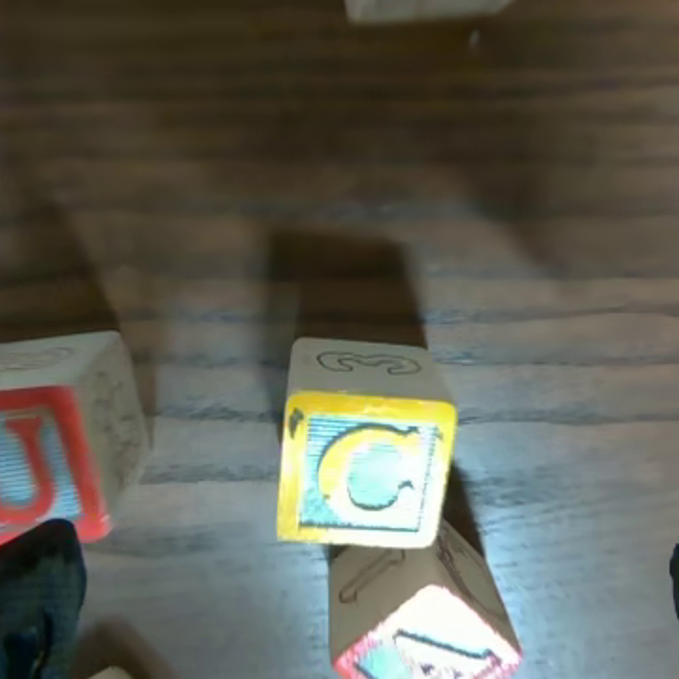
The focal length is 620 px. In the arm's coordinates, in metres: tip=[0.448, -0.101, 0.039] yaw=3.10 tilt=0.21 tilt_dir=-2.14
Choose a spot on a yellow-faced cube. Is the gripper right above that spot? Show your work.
Yellow-faced cube: at (370, 412)
Where the gripper would land: (358, 502)
Offset right in the picture ~ 0.002 m
Offset up in the picture ~ 0.018 m
Picture right, in the arm's axes = (cos(yaw), sin(yaw)) = (cos(3.10), sin(3.10)) = (-0.999, 0.042)
Picture up, in the arm's axes = (-sin(yaw), cos(yaw)) = (-0.042, -0.999)
Move = offset right * picture right + offset up * picture up = 0.002 * (-0.999, 0.042) + 0.018 * (-0.042, -0.999) = (-0.003, -0.018) m
Goal = tip + move = (0.448, -0.101) + (-0.003, -0.018) = (0.445, -0.119) m
Length of the move = sqrt((-0.003)**2 + (-0.018)**2) = 0.018 m
Lined up (within 0.02 m)? 0.018 < 0.02, so yes
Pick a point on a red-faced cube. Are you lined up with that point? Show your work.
Red-faced cube: at (21, 436)
Where the gripper would land: (358, 502)
Offset right in the picture ~ -0.056 m
Offset up in the picture ~ 0.015 m
Picture right, in the arm's axes = (cos(yaw), sin(yaw)) = (cos(3.10), sin(3.10)) = (-0.999, 0.042)
Picture up, in the arm's axes = (-sin(yaw), cos(yaw)) = (-0.042, -0.999)
Move = offset right * picture right + offset up * picture up = -0.056 * (-0.999, 0.042) + 0.015 * (-0.042, -0.999) = (0.055, -0.017) m
Goal = tip + move = (0.448, -0.101) + (0.055, -0.017) = (0.503, -0.118) m
Length of the move = sqrt(0.055**2 + (-0.017)**2) = 0.058 m
Lined up (within 0.02 m)? 0.058 >= 0.02, so no
